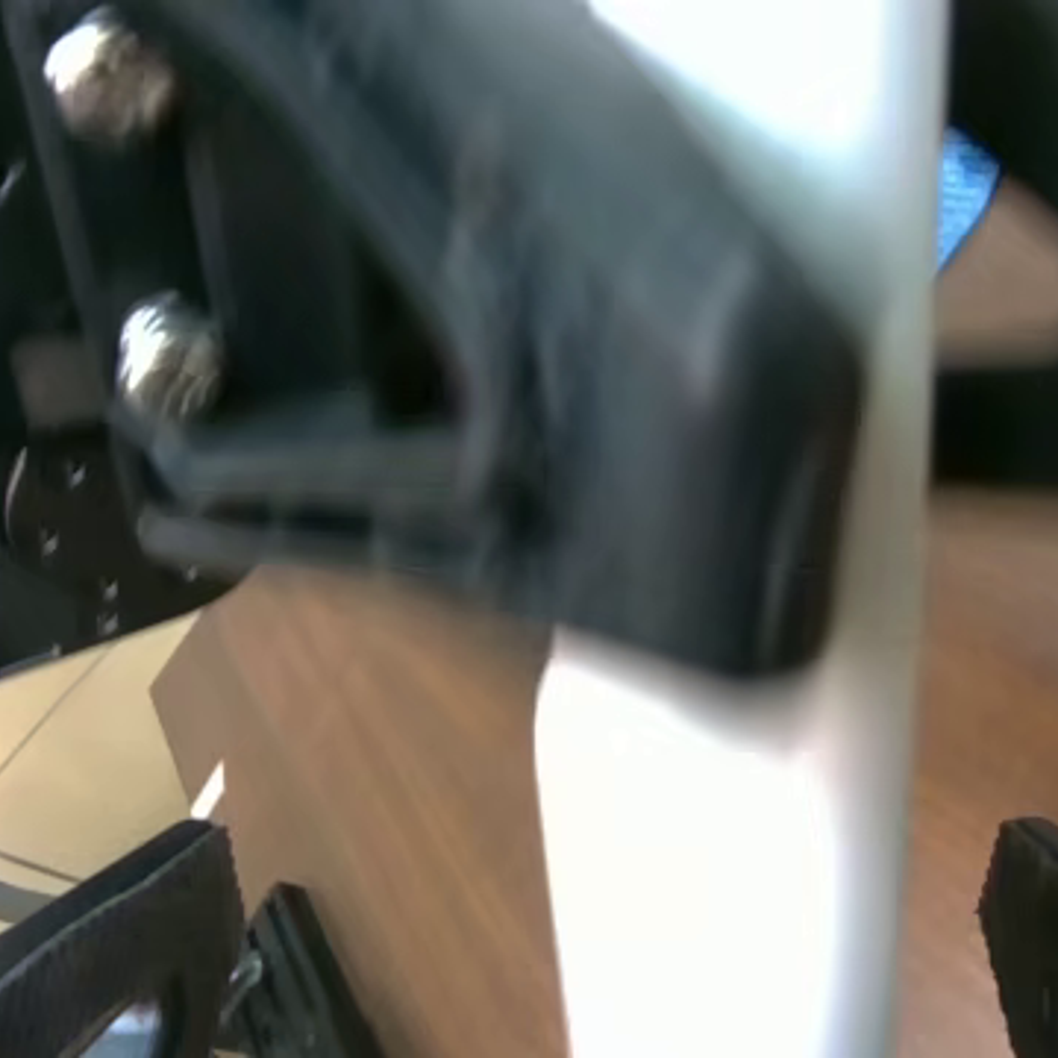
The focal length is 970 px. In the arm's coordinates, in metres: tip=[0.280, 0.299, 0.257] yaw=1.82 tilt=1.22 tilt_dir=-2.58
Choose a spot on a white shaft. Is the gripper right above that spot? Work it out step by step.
White shaft: at (703, 794)
Going straight down, the gripper lands: right of the image
Offset right in the image ≈ 0.028 m, after correcting for the viewing angle (in raw pixels, the point is left of the landing spot)
Offset up in the image ≈ -0.009 m
Image right, in the arm's axes = (cos(yaw), sin(yaw)) = (cos(1.82), sin(1.82)) = (-0.247, 0.969)
Image up, in the arm's axes = (-sin(yaw), cos(yaw)) = (-0.969, -0.247)
Move = offset right · image right + offset up · image up = 0.028 · (-0.247, 0.969) + (-0.009) · (-0.969, -0.247) = (0.002, 0.029) m
New position = tip + move = (0.280, 0.299) + (0.002, 0.029) = (0.282, 0.328) m
Distance to move = √(0.002² + 0.029²) = 0.029 m
Lined up (within 0.02 m)? 0.029 ≥ 0.02, so no
